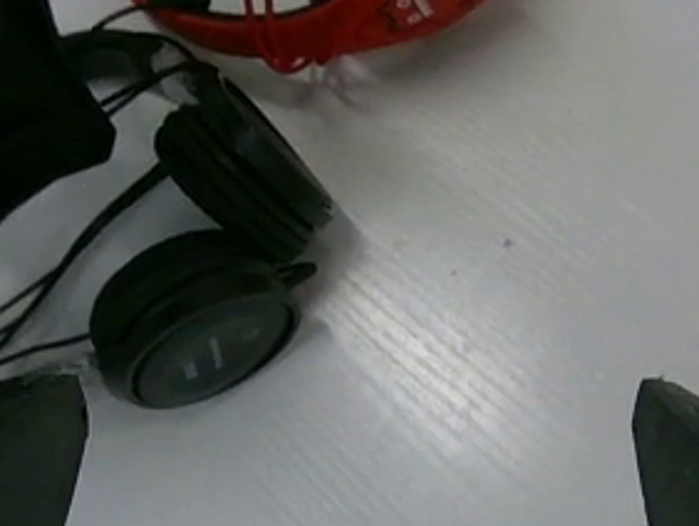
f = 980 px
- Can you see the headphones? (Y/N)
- Y
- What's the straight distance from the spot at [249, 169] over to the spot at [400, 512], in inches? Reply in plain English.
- 5.2 in or so.
